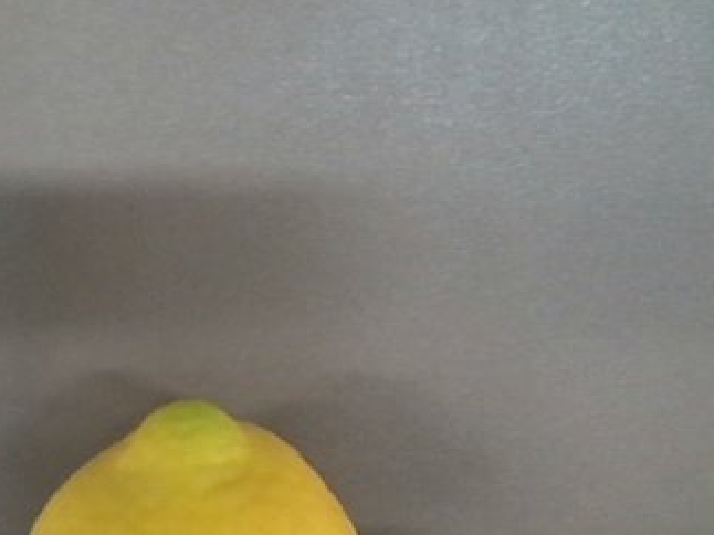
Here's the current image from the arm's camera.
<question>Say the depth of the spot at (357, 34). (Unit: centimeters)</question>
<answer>16.9</answer>
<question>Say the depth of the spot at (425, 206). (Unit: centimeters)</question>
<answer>17.5</answer>
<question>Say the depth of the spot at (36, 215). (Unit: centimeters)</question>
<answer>16.6</answer>
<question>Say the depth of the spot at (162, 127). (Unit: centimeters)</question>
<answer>16.7</answer>
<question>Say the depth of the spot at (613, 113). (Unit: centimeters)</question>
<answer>17.7</answer>
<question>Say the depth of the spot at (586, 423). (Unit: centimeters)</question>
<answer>18.6</answer>
